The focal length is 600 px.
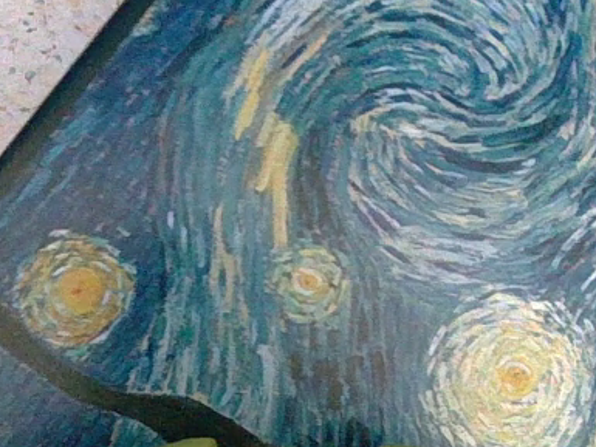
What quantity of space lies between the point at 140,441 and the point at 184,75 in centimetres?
5.9

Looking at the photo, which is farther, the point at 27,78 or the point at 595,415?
the point at 27,78

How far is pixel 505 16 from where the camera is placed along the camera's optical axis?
0.106 meters

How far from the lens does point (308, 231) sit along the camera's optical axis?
0.102 m

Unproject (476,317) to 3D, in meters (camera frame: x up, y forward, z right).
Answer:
(-0.016, 0.104, 0.031)

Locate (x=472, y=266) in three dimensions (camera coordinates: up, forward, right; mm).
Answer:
(-8, 107, 31)

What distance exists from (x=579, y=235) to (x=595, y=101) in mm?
24

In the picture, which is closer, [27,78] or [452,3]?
[452,3]

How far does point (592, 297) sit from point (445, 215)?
1.14 inches

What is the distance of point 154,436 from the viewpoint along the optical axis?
0.303 ft

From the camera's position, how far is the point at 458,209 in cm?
10.7

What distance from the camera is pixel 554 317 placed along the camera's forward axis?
0.341ft

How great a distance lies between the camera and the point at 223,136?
99 millimetres

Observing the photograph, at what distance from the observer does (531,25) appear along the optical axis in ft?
0.350

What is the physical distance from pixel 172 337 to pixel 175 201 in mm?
22

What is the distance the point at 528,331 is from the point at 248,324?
0.048 m

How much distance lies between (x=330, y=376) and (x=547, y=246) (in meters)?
0.044

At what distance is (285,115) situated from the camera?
0.101 meters

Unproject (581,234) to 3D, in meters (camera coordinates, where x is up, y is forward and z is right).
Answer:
(-0.002, 0.106, 0.049)

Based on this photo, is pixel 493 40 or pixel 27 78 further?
pixel 27 78

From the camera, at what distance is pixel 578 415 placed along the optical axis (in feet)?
0.321
